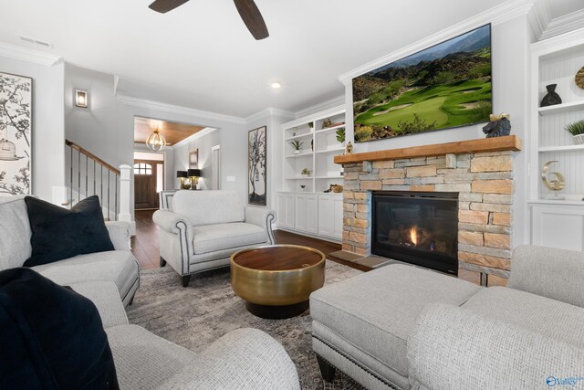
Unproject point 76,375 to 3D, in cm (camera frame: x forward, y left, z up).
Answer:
(41, 33, -28)

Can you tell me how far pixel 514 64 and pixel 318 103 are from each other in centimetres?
327

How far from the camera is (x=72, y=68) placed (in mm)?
3939

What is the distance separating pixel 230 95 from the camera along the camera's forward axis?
186 inches

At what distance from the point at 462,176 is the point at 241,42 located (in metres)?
2.78

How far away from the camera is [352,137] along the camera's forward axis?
12.6ft

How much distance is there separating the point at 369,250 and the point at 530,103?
2242 millimetres

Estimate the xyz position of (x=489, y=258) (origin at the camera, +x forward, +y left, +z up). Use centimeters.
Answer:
(240, -179, -57)

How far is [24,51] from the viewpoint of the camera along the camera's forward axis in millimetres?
3287

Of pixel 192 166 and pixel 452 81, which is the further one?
pixel 192 166

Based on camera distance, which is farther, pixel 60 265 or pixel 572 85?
pixel 572 85

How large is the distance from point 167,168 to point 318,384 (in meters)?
10.9

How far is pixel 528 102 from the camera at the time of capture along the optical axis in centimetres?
241

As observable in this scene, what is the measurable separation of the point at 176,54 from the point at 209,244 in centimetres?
245

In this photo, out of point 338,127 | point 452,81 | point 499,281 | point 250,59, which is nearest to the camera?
point 499,281

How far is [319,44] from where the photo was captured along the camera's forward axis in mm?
3062

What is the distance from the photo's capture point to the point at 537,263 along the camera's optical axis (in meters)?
1.29

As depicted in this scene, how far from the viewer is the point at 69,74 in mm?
4227

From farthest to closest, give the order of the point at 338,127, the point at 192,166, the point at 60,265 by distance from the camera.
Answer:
the point at 192,166, the point at 338,127, the point at 60,265

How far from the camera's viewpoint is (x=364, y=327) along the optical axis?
3.39ft

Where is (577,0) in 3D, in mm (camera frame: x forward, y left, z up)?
(2330, -2514, 1714)

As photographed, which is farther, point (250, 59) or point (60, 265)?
point (250, 59)

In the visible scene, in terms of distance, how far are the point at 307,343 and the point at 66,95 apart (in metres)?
5.15
